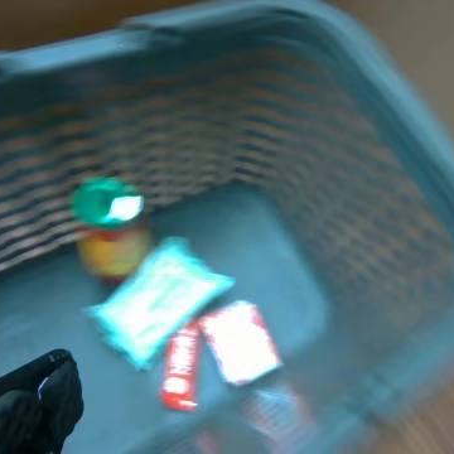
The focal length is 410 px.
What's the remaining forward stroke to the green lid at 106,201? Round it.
23 cm along the approach axis.

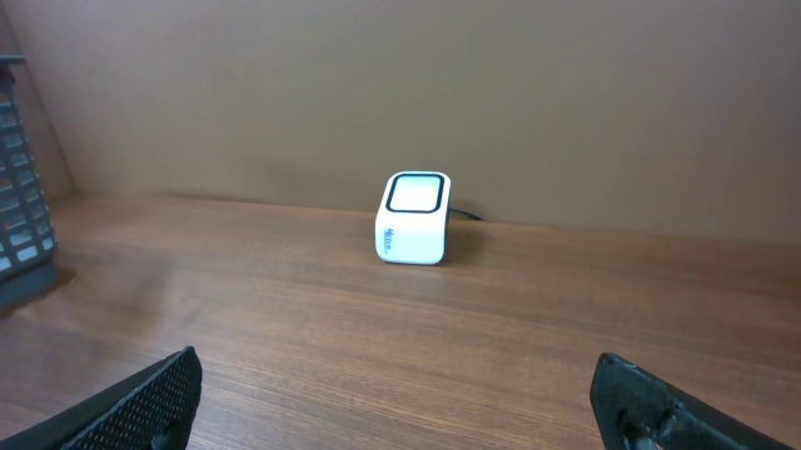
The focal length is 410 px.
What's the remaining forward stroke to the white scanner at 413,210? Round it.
41 cm along the approach axis.

